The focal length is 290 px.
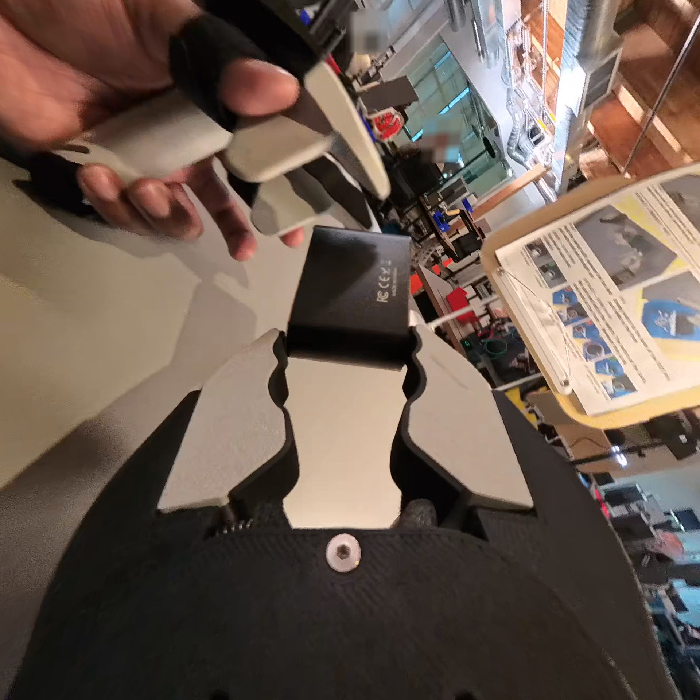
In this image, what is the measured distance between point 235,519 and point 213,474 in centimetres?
1.1

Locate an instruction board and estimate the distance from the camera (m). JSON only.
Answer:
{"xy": [606, 295], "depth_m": 0.419}

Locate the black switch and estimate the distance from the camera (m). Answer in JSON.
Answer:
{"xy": [350, 291], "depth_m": 0.130}

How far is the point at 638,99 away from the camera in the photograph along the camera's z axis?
10.843 feet

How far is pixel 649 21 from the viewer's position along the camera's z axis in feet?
10.292

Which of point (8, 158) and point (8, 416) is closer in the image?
point (8, 416)

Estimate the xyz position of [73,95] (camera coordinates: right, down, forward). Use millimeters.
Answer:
(-121, -111, 128)

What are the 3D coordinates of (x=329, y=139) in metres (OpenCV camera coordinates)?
(-0.009, -0.092, 0.128)

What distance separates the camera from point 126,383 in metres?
0.140

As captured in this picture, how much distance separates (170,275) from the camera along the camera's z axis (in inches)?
7.25

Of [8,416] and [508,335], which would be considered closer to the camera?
[8,416]

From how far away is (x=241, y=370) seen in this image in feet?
0.325

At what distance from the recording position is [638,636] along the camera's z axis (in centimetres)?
4.4

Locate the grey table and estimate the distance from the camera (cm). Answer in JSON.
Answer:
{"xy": [94, 303], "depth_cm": 14.4}

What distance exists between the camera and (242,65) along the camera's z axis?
110 mm

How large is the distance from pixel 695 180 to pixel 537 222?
20.8cm

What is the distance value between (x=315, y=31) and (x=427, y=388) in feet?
7.100

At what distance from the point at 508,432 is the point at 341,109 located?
14.0 centimetres

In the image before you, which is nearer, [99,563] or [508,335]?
[99,563]

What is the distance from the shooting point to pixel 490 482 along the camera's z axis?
0.212ft
